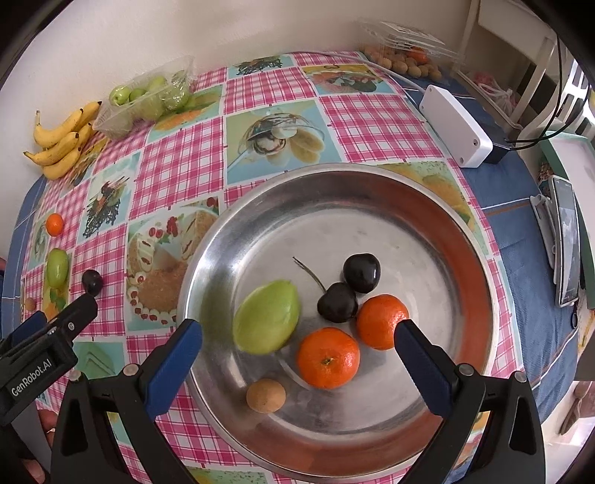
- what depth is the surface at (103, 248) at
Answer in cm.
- About 19.8 cm
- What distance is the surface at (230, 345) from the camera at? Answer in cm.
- About 15.7 cm
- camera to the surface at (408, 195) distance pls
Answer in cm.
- About 16.1 cm
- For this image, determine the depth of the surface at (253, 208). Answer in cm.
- About 16.5 cm
